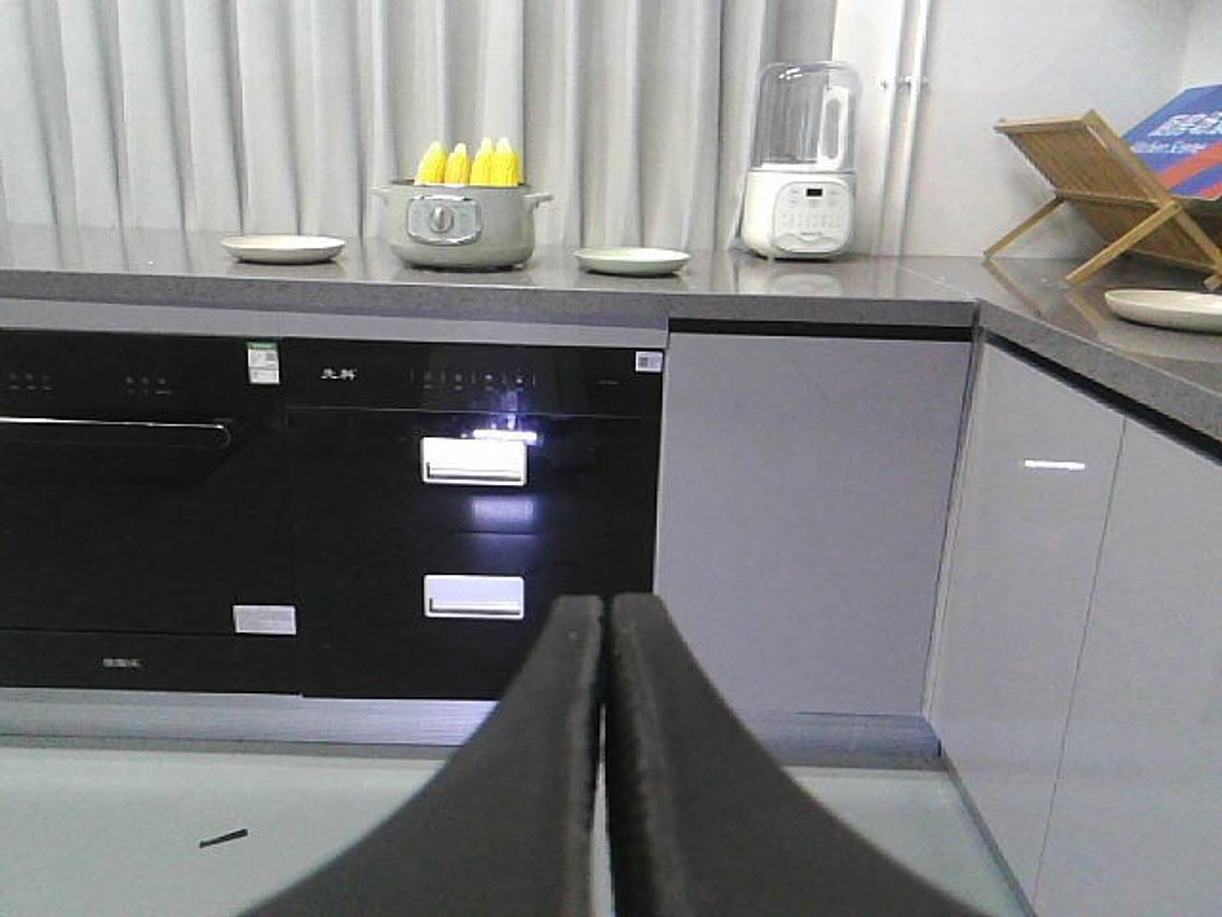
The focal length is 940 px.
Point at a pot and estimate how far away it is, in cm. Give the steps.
Location: (468, 228)
Endpoints: (389, 224), (534, 228)
Size in pixels = √((534 - 389)² + (228 - 224)²) = 145 px
Physical size ≈ 23.4 cm
Depth = focal length × physical size / size in pixels = 940 × 23.4 / 145 = 151.7 cm
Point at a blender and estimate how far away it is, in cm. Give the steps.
Location: (799, 180)
Endpoints: (796, 256), (803, 63)
Size in pixels = √((803 - 796)² + (256 - 63)²) = 193 px
Physical size ≈ 36.0 cm
Depth = focal length × physical size / size in pixels = 940 × 36.0 / 193 = 175.3 cm
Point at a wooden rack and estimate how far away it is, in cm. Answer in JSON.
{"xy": [1093, 170], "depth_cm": 163.8}
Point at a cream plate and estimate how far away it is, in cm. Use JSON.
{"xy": [270, 249], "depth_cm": 152.2}
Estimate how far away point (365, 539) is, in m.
1.546
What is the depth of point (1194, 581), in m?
0.892
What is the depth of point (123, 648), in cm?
160.1
